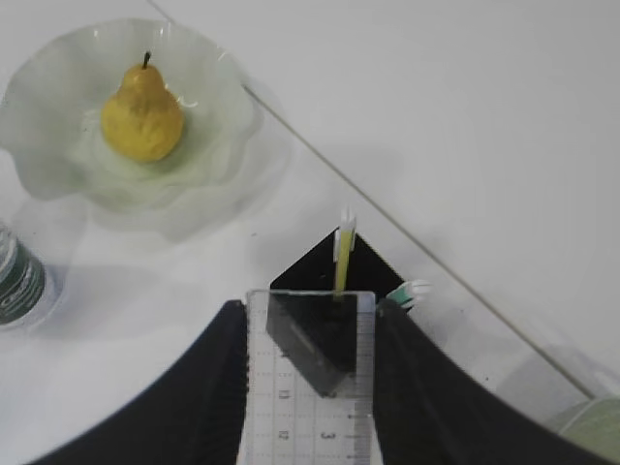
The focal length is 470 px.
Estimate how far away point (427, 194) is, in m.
0.483
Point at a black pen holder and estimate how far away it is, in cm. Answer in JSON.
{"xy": [312, 270], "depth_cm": 34.4}
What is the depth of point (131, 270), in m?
0.418
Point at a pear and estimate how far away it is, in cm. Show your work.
Pixel: (141, 110)
Endpoints: (121, 85), (163, 157)
Size in the image = sqrt((163 - 121)^2 + (157 - 85)^2) = 83 px
True size ≈ 7.2 cm
Depth = focal length * true size / size in the image = 470 * 7.2 / 83 = 40.8 cm
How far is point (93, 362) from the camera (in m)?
0.379
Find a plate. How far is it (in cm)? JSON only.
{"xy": [58, 165], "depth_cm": 44.1}
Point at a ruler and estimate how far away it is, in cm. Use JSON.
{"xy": [308, 397], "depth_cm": 12.2}
